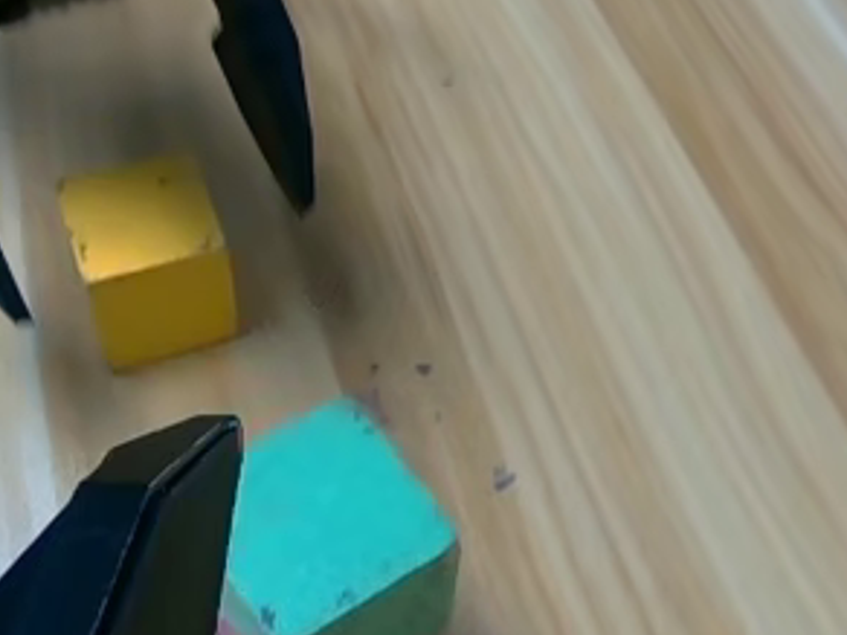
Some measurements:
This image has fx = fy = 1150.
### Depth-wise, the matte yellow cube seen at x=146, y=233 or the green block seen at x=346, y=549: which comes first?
green block

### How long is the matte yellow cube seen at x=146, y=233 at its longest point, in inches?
2.2

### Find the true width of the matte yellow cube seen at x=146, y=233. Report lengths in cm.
3.8

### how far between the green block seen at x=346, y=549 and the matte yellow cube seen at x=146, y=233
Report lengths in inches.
5.3

